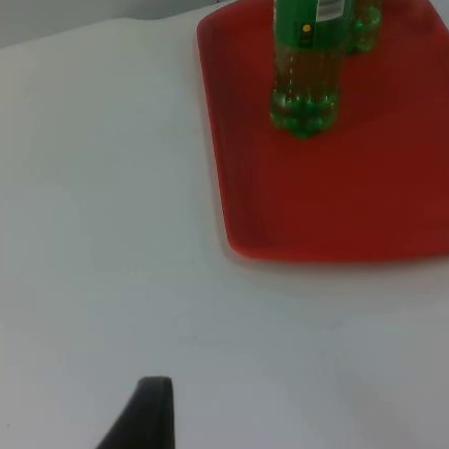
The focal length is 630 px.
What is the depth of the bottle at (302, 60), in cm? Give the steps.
Physical span ~ 5.5 cm
Edges: (274, 60), (340, 62)
Span in the image = sqrt((340 - 274)**2 + (62 - 60)**2) = 66 px
Distance = focal length * physical span / span in the image = 630 * 5.5 / 66 = 52.5 cm
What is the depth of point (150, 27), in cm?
72.2
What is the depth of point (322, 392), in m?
0.42
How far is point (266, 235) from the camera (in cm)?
51.1
